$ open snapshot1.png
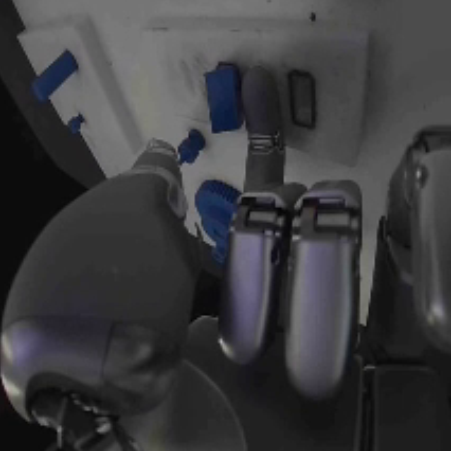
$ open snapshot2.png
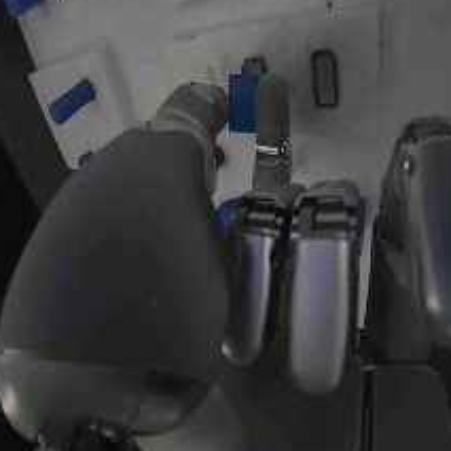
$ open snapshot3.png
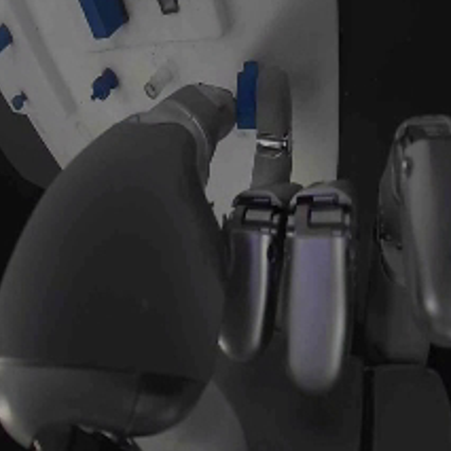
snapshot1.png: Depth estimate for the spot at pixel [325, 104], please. approx. 10.9 centimetres
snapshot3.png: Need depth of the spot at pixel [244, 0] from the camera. approx. 11.0 centimetres
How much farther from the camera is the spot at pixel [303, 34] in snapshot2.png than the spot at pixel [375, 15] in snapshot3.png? 2.1 centimetres
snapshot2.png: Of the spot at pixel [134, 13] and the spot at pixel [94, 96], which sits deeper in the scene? the spot at pixel [94, 96]
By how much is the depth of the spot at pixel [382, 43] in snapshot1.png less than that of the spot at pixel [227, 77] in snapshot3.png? 6.1 centimetres
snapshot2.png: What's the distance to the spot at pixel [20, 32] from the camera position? approx. 24.4 centimetres
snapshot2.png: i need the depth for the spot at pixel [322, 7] approx. 11.1 centimetres
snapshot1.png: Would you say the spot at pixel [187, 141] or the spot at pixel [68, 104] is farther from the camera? the spot at pixel [68, 104]
